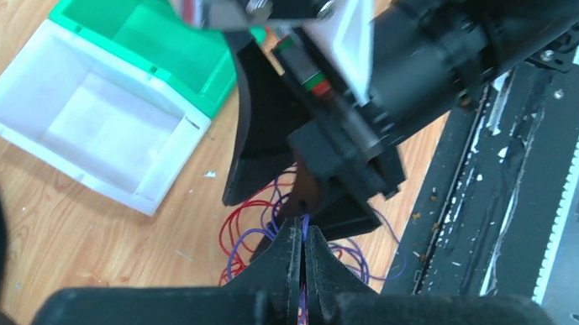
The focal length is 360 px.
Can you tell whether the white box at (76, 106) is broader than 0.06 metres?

Yes

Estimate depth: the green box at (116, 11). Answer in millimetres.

It's roughly 419 millimetres from the lens.

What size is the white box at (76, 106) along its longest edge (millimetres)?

It comes to about 188 millimetres.

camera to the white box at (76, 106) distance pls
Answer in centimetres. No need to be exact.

Estimated at 42 centimetres.

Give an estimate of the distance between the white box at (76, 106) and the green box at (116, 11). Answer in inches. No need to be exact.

The distance is about 5 inches.

